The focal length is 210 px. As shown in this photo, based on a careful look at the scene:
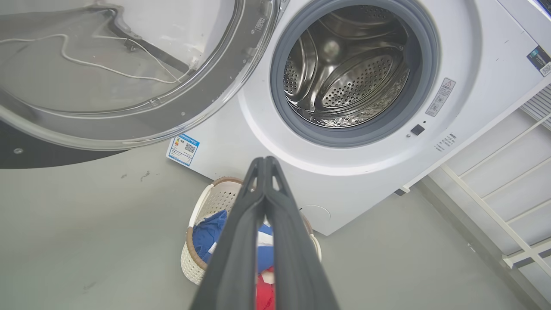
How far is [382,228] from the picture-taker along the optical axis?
0.997 m

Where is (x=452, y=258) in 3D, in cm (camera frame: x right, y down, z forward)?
(100.7, 61.8, 113.6)

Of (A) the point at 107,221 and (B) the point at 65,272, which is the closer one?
(B) the point at 65,272

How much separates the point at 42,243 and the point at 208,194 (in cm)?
32.7

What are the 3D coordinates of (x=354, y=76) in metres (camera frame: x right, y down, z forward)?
(0.311, -0.280, 0.810)

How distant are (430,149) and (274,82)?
40.0 cm

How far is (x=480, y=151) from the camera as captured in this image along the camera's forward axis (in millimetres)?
1528

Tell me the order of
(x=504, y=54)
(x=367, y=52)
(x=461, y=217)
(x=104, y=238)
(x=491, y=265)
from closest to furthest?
(x=504, y=54) < (x=104, y=238) < (x=367, y=52) < (x=491, y=265) < (x=461, y=217)

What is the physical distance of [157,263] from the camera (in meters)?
0.463

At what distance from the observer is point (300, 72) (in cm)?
81.2

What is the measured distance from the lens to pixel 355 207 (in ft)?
2.097

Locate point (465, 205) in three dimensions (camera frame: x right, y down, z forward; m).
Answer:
(1.533, 0.448, 1.618)

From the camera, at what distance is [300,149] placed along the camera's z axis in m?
0.563

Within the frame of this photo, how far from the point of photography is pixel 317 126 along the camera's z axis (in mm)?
530

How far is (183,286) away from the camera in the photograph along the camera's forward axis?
0.457m

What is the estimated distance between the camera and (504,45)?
0.356 m

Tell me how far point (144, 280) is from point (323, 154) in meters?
0.497

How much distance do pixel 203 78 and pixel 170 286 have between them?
442 millimetres

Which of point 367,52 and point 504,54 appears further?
point 367,52

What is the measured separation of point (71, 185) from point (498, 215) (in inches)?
93.74

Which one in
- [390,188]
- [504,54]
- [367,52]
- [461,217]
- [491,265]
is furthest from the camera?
[461,217]

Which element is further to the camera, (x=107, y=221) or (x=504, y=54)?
(x=107, y=221)

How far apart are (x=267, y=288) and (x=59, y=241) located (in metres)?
0.425
